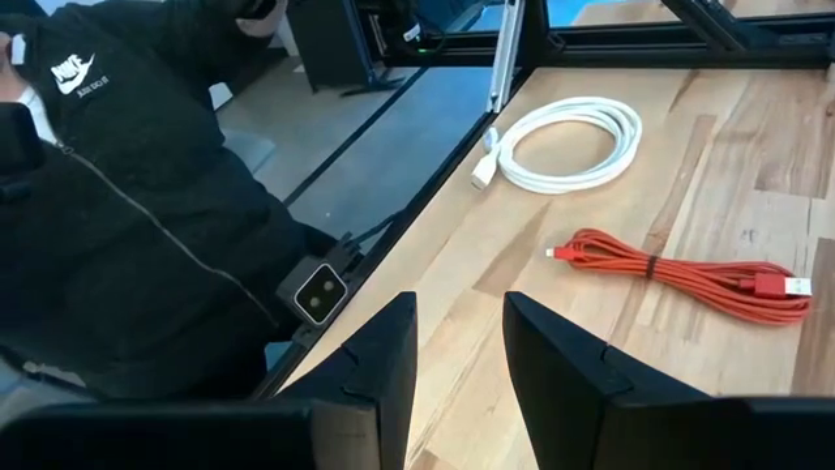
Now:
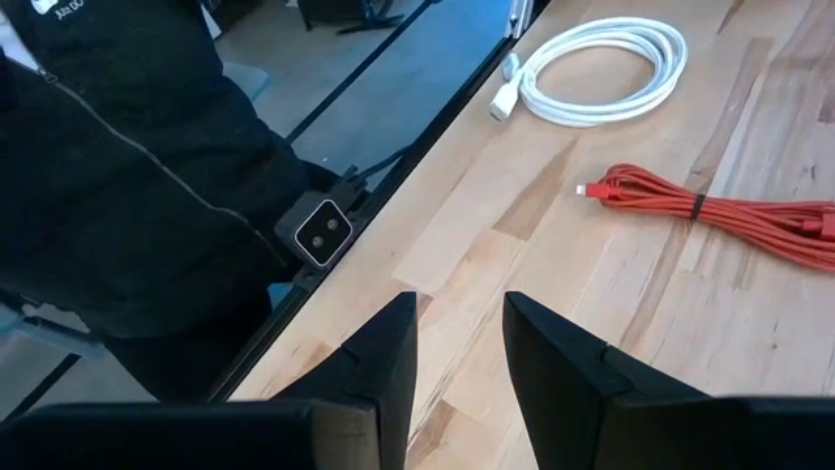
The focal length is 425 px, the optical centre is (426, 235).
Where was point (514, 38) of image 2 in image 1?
[495, 112]
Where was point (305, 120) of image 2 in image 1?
[310, 177]
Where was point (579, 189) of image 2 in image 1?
[549, 252]
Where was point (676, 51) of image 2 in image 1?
[633, 127]
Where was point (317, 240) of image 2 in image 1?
[315, 301]
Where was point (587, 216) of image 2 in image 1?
[556, 276]
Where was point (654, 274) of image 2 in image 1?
[615, 329]
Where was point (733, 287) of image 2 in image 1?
[684, 340]
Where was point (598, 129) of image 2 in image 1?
[567, 196]
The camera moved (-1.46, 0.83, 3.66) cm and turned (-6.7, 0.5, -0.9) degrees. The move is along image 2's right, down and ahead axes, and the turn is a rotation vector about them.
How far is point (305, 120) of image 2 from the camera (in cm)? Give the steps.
Match in image 1: (310, 177)
Lens distortion: small
Without the rotation = (310, 177) rotated by (6.7, -0.5, 0.9) degrees = (305, 123)
Parallax in y = 123 - 120 = 3 px, too small to triangulate
Estimated depth ~ 205.6 cm
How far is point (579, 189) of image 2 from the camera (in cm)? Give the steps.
Match in image 1: (549, 252)
Lens distortion: small
Without the rotation = (549, 252) rotated by (6.7, -0.5, 0.9) degrees = (545, 204)
Parallax in x = 545 - 579 = -34 px
Pixels from centre = 545 - 426 = 119 px
Depth = (focal length * move right - pixels from centre * move ahead) / parallax = (425 * (-1.46) - 119 * 3.66) / (-34) = (-620.5 - 435.54) / (-34) = -1056.04 / (-34) = 31.1 cm
